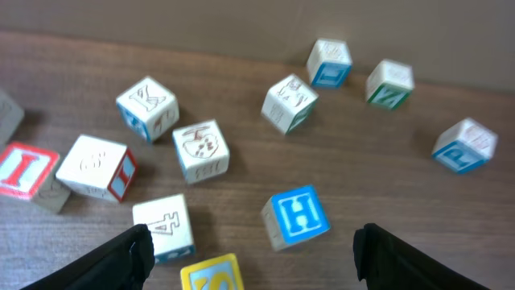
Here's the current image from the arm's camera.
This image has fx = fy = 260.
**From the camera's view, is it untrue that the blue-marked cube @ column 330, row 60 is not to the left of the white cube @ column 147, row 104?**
no

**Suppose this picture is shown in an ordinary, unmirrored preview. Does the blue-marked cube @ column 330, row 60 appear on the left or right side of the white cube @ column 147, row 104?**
right

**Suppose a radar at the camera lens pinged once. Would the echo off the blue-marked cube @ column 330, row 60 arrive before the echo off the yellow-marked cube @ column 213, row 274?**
no

